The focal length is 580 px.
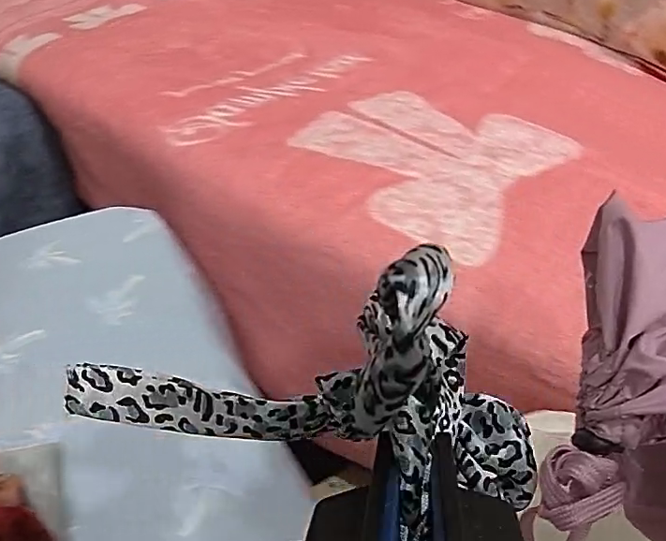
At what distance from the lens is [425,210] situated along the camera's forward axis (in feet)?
1.489

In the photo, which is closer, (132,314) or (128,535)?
(128,535)

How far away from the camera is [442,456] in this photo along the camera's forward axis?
0.107m

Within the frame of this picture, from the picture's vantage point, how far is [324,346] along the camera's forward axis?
1.589 ft

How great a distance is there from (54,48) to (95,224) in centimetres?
33.9

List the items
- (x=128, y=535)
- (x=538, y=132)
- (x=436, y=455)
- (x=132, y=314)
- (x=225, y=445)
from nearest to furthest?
(x=436, y=455), (x=128, y=535), (x=225, y=445), (x=132, y=314), (x=538, y=132)

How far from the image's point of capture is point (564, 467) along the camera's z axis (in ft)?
0.483

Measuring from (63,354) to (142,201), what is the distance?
229 mm

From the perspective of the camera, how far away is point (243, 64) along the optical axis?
0.642 meters

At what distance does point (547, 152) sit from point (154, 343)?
16.41 inches

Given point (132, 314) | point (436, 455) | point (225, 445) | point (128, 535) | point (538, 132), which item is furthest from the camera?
point (538, 132)

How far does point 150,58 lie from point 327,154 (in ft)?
0.972

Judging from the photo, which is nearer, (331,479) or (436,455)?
(436,455)

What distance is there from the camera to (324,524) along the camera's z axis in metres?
0.089

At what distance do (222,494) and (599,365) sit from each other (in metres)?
0.241

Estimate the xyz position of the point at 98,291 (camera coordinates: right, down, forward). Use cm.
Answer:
(-18.3, 1.4, 42.3)

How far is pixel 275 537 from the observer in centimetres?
29.6

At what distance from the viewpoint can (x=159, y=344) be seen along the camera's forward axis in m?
0.392

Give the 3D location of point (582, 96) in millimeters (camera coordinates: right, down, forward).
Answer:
(313, -229, 668)

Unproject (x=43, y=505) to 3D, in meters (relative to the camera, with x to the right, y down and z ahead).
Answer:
(-0.176, 0.133, 0.290)

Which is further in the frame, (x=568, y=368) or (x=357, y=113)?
(x=357, y=113)

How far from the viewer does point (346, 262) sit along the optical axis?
43.0cm

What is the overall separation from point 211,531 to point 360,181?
0.971 ft
